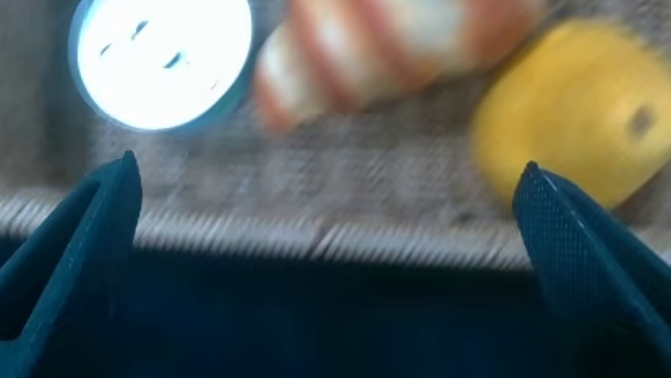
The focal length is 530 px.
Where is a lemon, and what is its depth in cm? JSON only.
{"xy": [585, 109], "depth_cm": 16.0}
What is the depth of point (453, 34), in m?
0.17
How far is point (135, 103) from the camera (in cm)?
19.6
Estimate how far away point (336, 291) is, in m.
0.24
